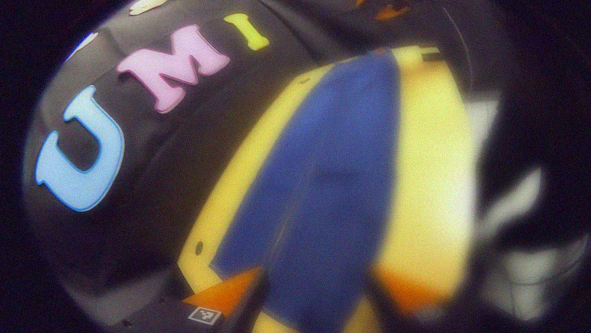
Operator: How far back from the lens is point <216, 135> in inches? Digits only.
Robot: 23.2
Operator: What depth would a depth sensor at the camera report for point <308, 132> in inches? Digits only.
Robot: 19.0
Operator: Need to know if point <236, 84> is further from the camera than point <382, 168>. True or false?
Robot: true
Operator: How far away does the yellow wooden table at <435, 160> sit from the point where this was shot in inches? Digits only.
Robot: 9.7
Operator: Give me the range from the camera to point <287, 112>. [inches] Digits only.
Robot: 25.1
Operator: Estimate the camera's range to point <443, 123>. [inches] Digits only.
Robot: 10.9
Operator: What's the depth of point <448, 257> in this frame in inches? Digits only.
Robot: 6.0
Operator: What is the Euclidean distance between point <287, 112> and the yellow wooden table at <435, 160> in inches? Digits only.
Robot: 19.8
